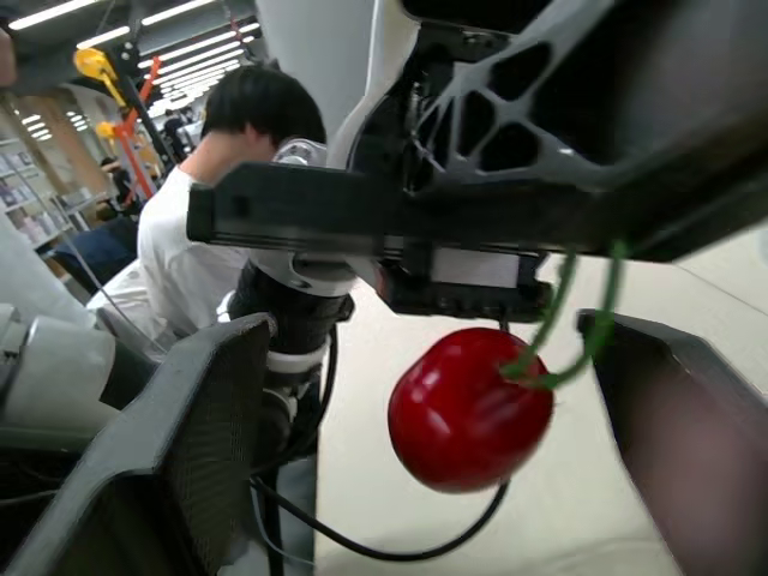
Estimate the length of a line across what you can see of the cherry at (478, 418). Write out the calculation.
Real span ≈ 2.5 cm
Endpoints: (419, 359), (522, 462)
Span in pixels = √((522 − 419)² + (462 − 359)²) = 146 px
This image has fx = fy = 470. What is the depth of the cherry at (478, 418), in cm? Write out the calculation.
Distance from the camera = focal length × real span / span in pixels = 470 × 2.5 / 146 = 8.0 cm
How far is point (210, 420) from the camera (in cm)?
6.8
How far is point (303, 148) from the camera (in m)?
0.212
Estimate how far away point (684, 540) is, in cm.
6.8
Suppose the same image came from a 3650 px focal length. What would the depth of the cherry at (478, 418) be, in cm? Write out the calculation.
Distance from the camera = focal length × real span / span in pixels = 3650 × 2.5 / 146 = 62.5 cm
